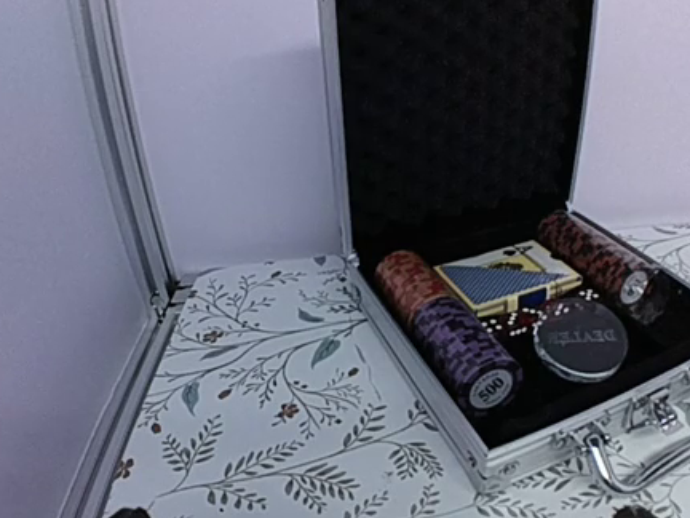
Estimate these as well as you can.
Input: How much distance lies between point <553, 82> and point <93, 501>, point to point?
A. 24.1 inches
B. 16.3 inches
Output: B.
Input: Q: distance between point <141, 442> and point <368, 422>?
A. 5.5 inches
B. 39.4 inches
C. 20.4 inches
D. 10.6 inches
Output: A.
Input: Which one is farther, camera-wise: point <623, 75> or point <368, 422>?
A. point <368, 422>
B. point <623, 75>
Output: B.
Input: Camera-to-point <82, 151> range?
A. 34.8 inches
B. 15.9 inches
Output: B.
